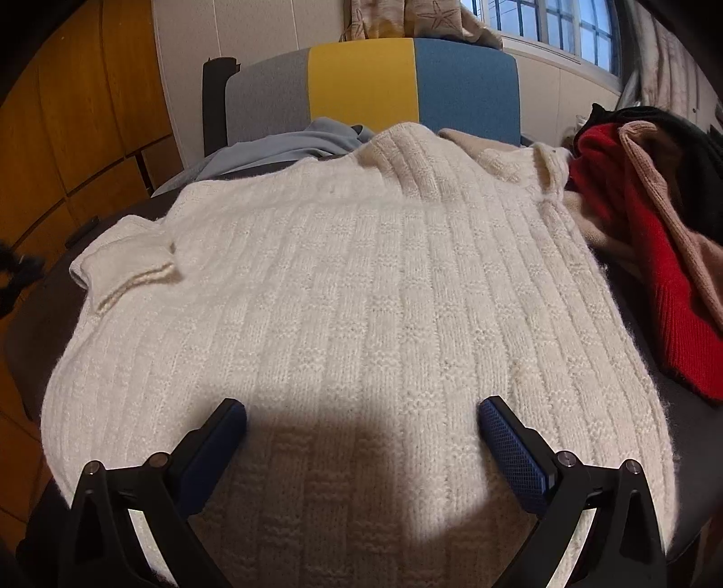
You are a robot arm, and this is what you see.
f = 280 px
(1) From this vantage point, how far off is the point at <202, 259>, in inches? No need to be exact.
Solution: 8
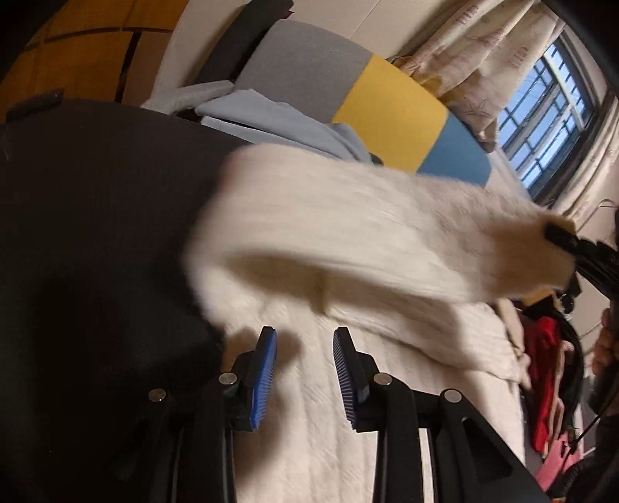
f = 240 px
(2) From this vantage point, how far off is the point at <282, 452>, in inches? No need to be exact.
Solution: 4
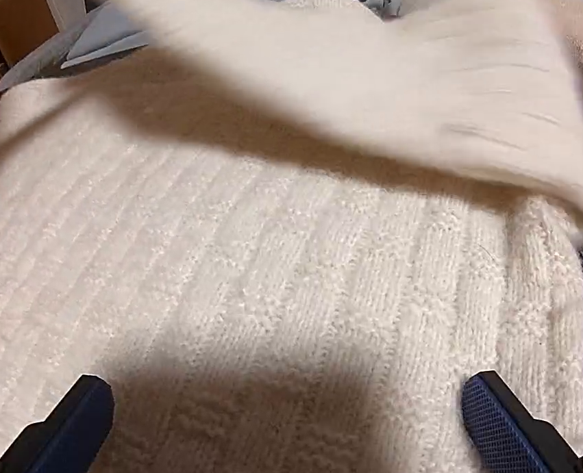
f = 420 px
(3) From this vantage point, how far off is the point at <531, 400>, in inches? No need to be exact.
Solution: 4
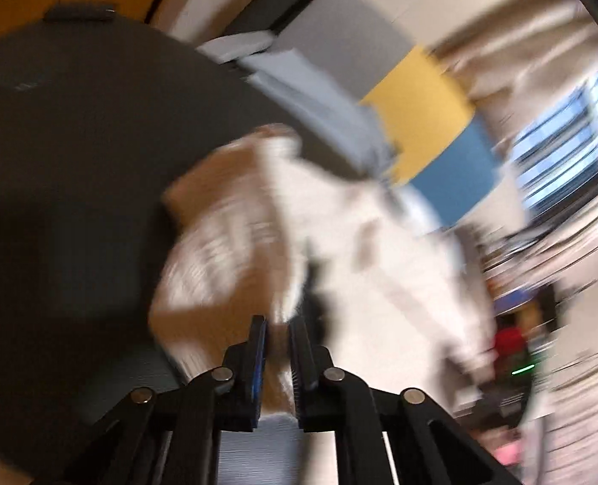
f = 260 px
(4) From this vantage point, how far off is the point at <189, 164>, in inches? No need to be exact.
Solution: 9
